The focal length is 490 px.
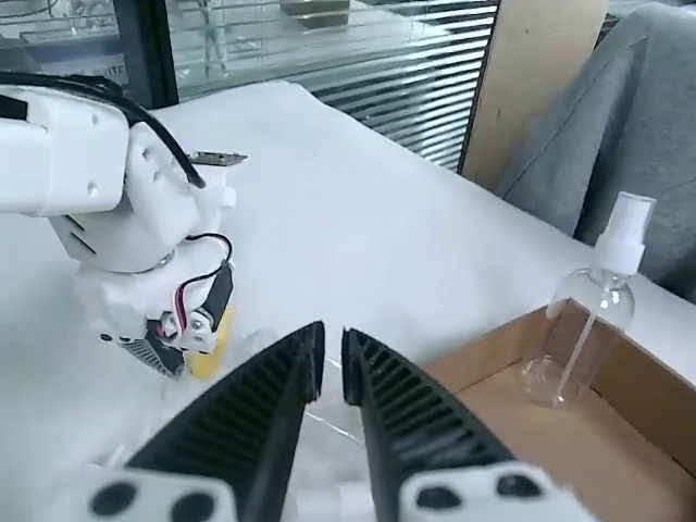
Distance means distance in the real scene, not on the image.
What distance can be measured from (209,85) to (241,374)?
2.220ft

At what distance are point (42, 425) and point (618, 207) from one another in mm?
337

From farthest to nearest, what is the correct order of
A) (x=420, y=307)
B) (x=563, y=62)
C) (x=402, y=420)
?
1. (x=563, y=62)
2. (x=420, y=307)
3. (x=402, y=420)

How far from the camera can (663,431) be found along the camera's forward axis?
0.962ft

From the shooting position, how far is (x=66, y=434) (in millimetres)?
278

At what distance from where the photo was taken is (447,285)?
0.41 meters

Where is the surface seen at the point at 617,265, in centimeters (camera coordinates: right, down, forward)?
(13.3, 0.2, 25.4)

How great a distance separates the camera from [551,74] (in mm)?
1135

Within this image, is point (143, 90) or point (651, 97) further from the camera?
point (143, 90)

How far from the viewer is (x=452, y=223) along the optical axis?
479 millimetres

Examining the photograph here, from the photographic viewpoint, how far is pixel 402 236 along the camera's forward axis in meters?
0.46

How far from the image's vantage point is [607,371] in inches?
12.34

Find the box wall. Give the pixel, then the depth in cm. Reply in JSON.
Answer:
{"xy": [489, 365], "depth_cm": 32.7}

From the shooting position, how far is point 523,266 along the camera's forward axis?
1.434ft

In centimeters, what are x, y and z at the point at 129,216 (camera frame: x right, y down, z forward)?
(-9.3, -1.8, 19.9)

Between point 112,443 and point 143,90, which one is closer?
point 112,443

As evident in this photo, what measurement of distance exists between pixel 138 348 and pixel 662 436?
30.3 cm

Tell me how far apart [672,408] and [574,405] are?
56 millimetres
